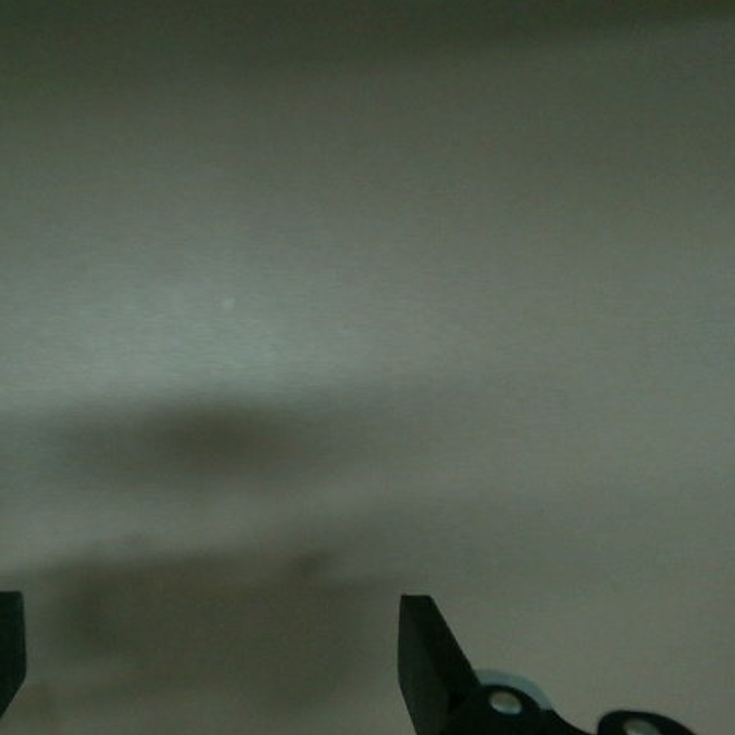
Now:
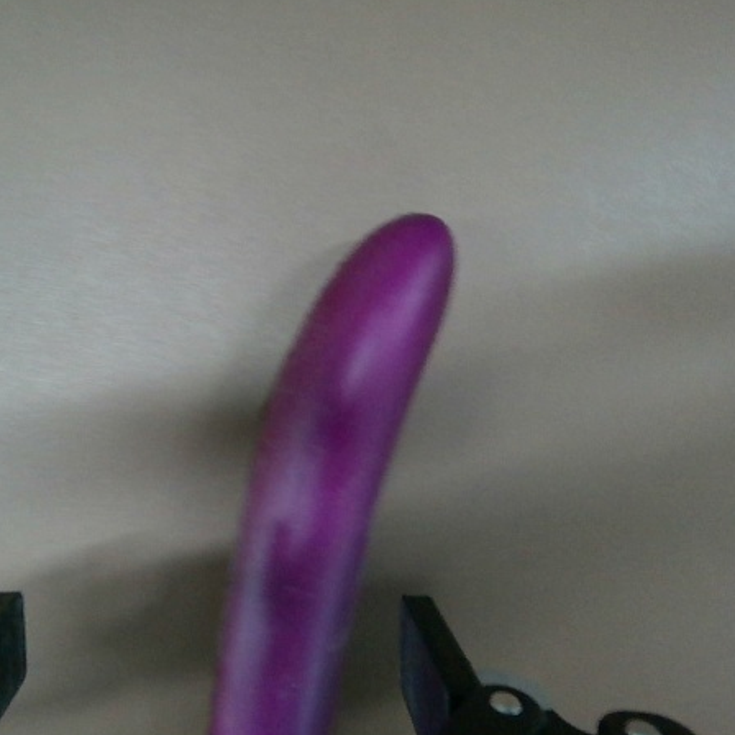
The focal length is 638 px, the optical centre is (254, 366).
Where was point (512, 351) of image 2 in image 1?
out of view
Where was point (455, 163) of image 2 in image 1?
out of view
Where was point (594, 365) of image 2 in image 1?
out of view
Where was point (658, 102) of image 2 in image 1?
out of view
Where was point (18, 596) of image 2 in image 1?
on the gripper
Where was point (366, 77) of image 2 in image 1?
out of view
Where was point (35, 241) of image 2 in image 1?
out of view
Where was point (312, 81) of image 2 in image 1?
out of view
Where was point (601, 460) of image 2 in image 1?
out of view
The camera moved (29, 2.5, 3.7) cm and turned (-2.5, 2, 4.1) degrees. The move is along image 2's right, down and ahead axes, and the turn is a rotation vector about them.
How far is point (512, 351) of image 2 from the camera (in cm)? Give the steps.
In image 1: out of view, so can't triangulate
Estimated depth ≈ 22.4 cm
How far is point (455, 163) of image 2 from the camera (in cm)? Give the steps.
In image 1: out of view, so can't triangulate
Estimated depth ≈ 22.3 cm
